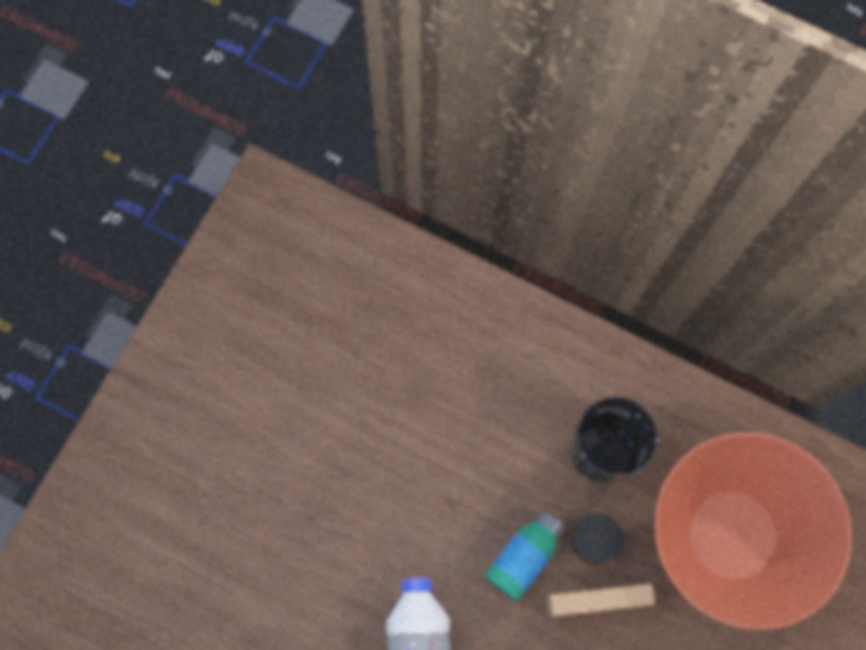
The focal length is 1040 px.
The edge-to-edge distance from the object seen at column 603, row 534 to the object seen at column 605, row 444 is 3.4 centimetres.
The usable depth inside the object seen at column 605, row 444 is 10.4 centimetres.
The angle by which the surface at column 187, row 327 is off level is 0 deg.
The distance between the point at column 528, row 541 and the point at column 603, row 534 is 8.7 centimetres.
